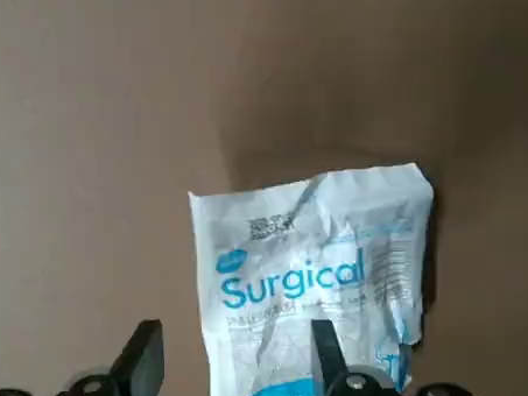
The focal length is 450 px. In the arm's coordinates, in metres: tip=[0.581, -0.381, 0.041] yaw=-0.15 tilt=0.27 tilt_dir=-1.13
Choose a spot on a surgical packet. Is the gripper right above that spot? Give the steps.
Surgical packet: pixel (311, 283)
Spot straight below the gripper: (236, 320)
Gap right in the picture ≈ 0.027 m
Gap up in the picture ≈ 0.012 m
Picture right, in the arm's axes = (cos(yaw), sin(yaw)) = (cos(-0.15), sin(-0.15)) = (0.989, -0.149)
Picture up, in the arm's axes = (-sin(yaw), cos(yaw)) = (0.149, 0.989)
Move = gap right × picture right + gap up × picture up = 0.027 × (0.989, -0.149) + 0.012 × (0.149, 0.989) = (0.028, 0.008) m
New position = tip + move = (0.581, -0.381) + (0.028, 0.008) = (0.609, -0.373) m
Length of the move = √(0.028² + 0.008²) = 0.029 m
Lined up (within 0.02 m)? 0.029 ≥ 0.02, so no
